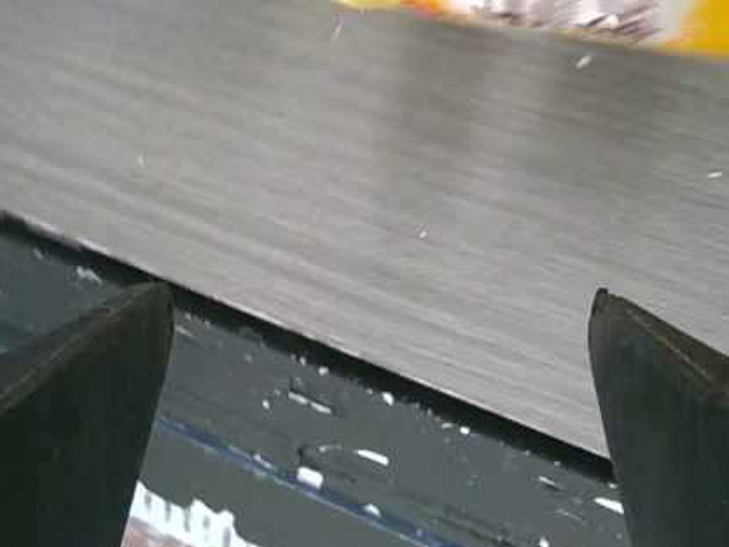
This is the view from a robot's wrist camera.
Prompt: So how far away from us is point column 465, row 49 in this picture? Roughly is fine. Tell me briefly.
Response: 223 millimeters from the camera.

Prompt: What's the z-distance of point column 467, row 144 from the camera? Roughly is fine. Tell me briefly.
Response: 236 millimeters.

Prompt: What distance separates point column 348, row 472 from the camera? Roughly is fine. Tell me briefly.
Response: Estimated at 312 millimeters.

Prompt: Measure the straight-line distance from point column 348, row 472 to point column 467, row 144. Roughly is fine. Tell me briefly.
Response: Looks like 148 millimeters.

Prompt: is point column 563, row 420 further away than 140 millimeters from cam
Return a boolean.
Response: true

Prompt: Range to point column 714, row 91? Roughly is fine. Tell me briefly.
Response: Looks like 201 millimeters.

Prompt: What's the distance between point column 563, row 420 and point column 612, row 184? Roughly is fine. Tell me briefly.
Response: 87 millimeters or so.

